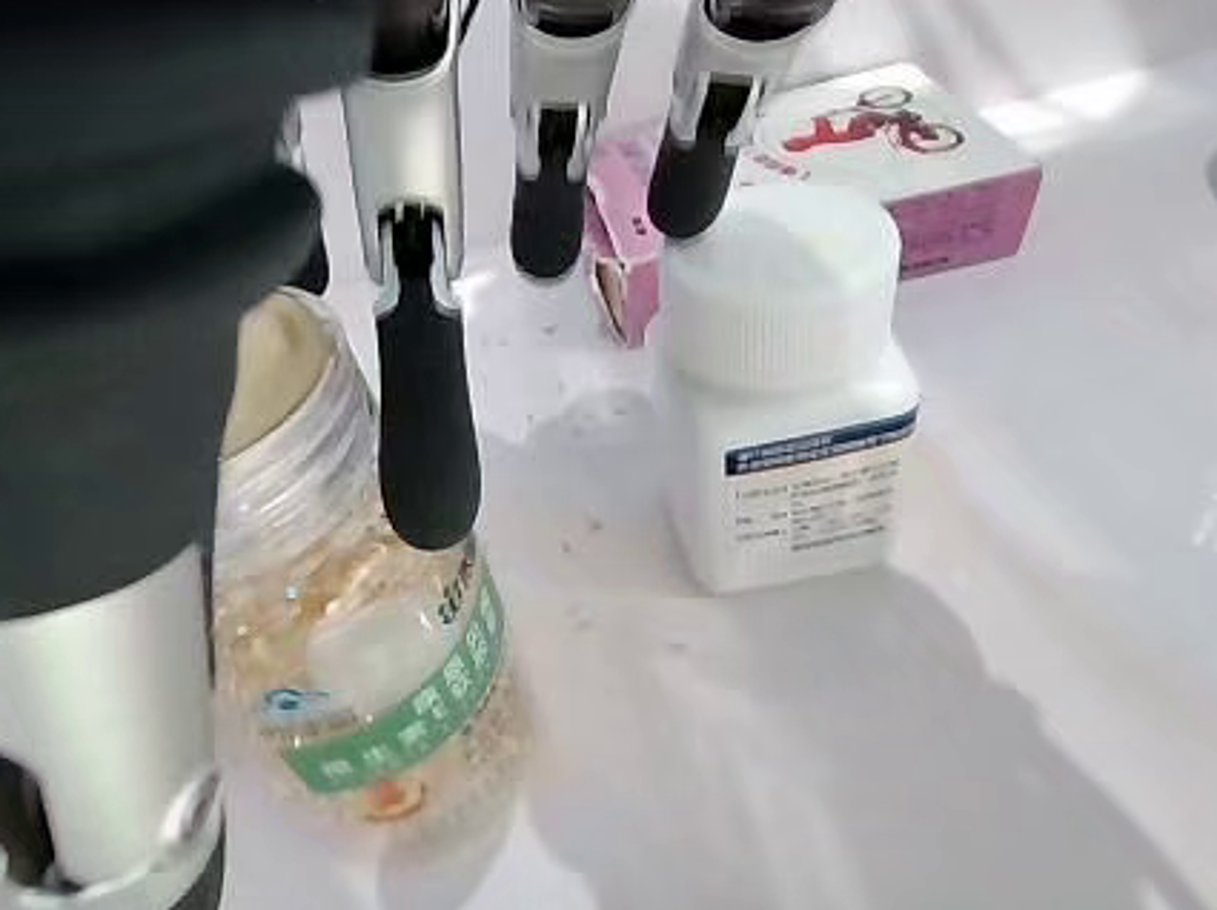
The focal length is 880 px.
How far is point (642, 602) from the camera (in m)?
0.175
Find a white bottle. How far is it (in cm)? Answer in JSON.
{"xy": [788, 396], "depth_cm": 14.0}
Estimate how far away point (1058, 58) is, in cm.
26.0
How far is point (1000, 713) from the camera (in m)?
0.148
